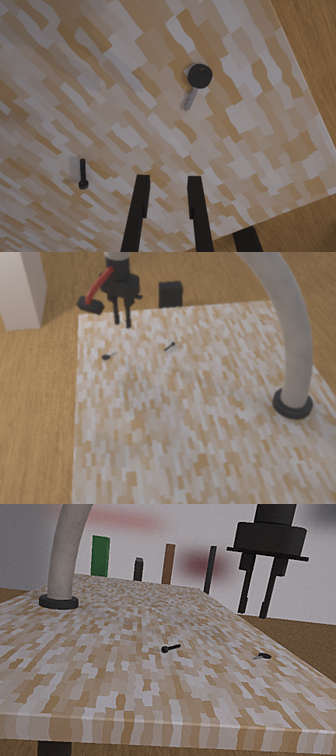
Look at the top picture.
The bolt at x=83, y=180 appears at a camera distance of 24.3 centimetres.
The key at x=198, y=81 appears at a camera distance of 18.4 centimetres.
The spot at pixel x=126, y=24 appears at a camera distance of 16.7 centimetres.
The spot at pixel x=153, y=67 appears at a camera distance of 18.3 centimetres.
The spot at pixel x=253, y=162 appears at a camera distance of 23.1 centimetres.
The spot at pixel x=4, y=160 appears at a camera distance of 24.2 centimetres.
